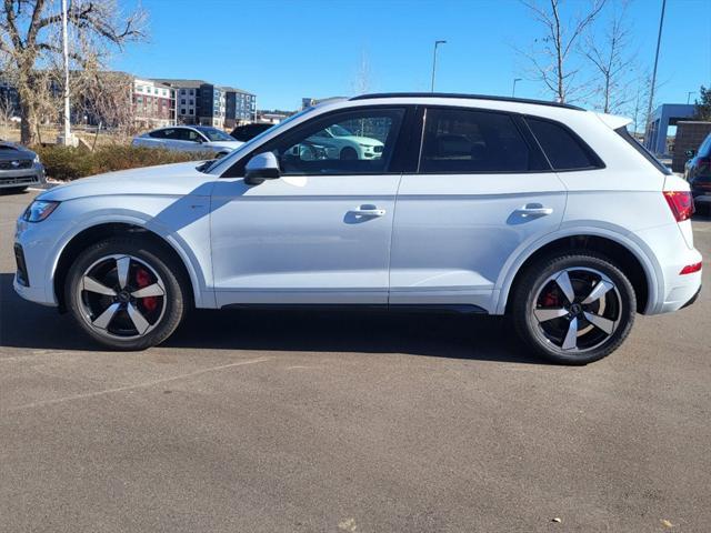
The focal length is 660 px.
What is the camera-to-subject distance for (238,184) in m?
4.32

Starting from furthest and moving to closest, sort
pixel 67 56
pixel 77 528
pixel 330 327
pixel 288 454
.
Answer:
pixel 67 56 > pixel 330 327 > pixel 288 454 > pixel 77 528

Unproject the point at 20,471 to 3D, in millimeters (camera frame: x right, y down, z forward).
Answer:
(-1564, 957, 3072)

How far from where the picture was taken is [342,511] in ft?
9.21

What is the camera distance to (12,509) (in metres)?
2.77

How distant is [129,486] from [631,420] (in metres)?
2.71

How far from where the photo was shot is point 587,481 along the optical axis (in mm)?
3098

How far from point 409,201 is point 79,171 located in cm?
1385

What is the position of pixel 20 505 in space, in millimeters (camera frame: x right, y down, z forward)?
(-1426, 1019, 2801)

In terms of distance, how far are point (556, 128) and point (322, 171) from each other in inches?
63.3

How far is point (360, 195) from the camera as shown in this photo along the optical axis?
4289 mm

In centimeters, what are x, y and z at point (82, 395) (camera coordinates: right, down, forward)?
(-162, 77, 391)

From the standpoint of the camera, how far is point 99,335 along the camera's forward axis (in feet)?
14.9

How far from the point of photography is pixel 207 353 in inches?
182

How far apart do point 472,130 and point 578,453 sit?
7.20 feet

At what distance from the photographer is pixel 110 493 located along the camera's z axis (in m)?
2.90

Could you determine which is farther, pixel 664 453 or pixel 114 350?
pixel 114 350

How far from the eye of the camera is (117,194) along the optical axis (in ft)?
14.5

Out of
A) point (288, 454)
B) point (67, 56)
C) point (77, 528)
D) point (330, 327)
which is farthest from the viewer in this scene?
point (67, 56)

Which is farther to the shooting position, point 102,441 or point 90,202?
point 90,202

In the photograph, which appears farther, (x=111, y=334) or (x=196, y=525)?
(x=111, y=334)

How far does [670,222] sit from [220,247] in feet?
9.82

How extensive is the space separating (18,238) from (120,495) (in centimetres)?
245
